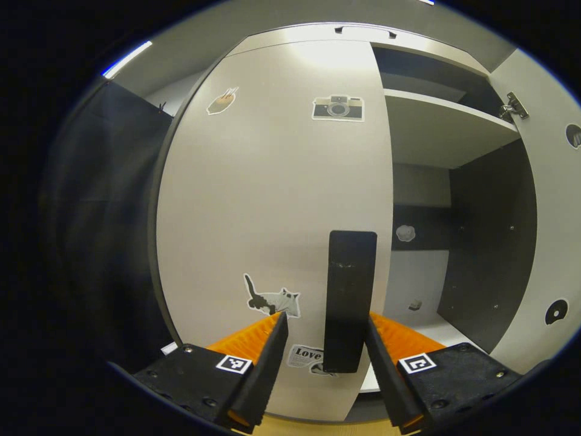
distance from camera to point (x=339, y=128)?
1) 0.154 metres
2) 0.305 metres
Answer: 1) 0.154 metres
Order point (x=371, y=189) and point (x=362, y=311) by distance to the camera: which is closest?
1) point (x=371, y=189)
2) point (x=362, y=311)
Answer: 2) point (x=362, y=311)
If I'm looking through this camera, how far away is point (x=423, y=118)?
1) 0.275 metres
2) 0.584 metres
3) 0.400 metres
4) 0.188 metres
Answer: 4) 0.188 metres
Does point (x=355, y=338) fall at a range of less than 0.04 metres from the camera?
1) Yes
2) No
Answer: 2) No
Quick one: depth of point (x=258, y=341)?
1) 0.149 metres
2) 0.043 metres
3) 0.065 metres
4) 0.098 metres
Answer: 4) 0.098 metres
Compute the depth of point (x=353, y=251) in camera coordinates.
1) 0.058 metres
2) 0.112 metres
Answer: 2) 0.112 metres
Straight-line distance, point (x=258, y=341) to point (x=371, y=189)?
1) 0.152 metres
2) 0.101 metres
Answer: 1) 0.152 metres
